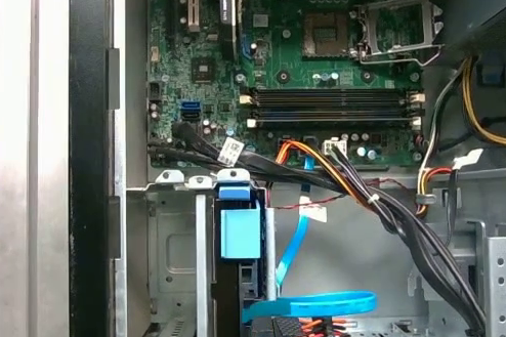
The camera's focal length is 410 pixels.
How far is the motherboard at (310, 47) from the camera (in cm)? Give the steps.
Actual size ≈ 24.4 cm
Edge pixels: (149, 45), (431, 49)
Size in the image = sqrt((431 - 149)^2 + (49 - 45)^2) = 282 px
Distance from the camera = focal length * actual size / size in the image = 410 * 24.4 / 282 = 35.5 cm
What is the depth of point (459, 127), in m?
0.37
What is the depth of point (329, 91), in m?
0.36
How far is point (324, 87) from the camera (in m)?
0.36
